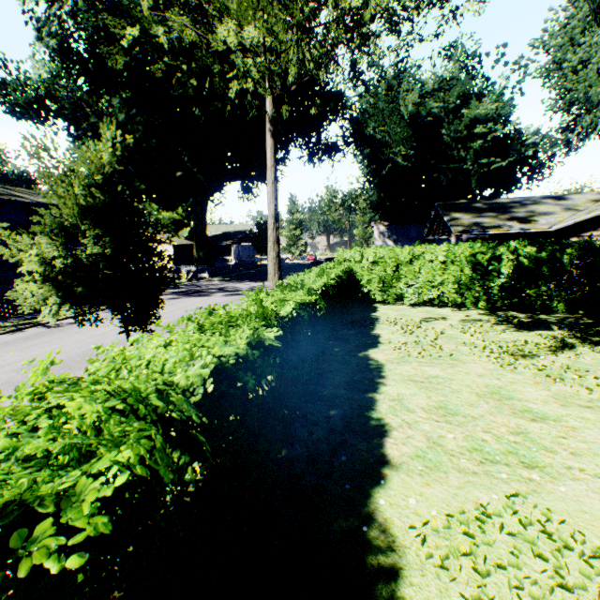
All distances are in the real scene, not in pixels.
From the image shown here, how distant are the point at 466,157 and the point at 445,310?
1330 inches

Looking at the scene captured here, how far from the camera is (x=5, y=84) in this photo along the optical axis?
2311 cm

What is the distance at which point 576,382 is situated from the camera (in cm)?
643

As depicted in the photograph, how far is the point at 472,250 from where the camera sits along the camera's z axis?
13227mm

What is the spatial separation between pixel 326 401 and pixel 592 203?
21.2m

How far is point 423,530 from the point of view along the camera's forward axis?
327cm

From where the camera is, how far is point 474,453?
4.42 m

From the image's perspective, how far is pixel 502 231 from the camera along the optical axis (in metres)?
15.7

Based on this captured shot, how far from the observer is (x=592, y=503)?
350 centimetres

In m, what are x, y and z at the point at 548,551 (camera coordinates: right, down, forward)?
(2.47, 2.50, 2.98)

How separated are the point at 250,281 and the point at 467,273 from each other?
67.6ft

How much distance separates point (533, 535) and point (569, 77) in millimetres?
26916

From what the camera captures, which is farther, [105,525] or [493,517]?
[493,517]

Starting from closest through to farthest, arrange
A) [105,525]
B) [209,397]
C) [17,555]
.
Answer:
[17,555]
[105,525]
[209,397]

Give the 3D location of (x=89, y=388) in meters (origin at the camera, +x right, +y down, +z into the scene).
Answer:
(-1.42, 0.60, 2.02)

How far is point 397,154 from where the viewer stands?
120ft

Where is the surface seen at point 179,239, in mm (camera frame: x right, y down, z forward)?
(-19438, -9757, 48406)

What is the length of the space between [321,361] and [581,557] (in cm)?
579

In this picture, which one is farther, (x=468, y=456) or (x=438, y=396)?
(x=438, y=396)

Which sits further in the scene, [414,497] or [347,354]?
[347,354]

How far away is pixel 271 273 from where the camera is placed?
1677cm

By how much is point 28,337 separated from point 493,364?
16.4 metres

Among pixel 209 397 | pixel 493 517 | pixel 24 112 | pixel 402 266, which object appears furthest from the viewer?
pixel 24 112
